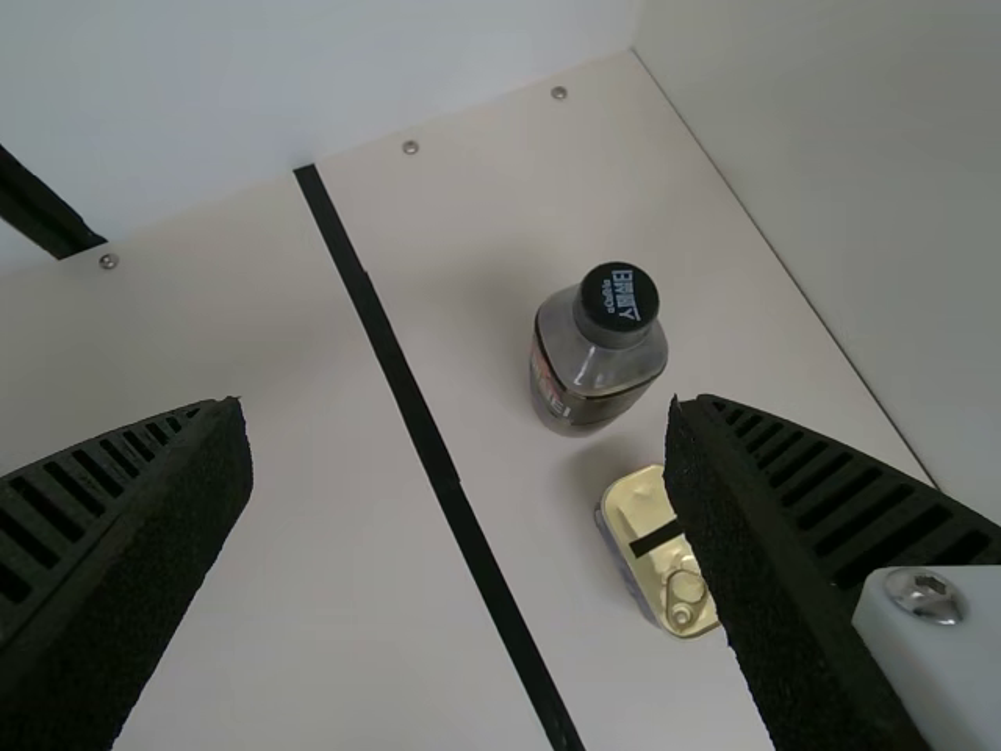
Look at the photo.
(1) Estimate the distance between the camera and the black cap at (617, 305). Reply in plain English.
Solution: 291 mm from the camera.
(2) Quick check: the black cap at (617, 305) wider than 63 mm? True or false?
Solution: false
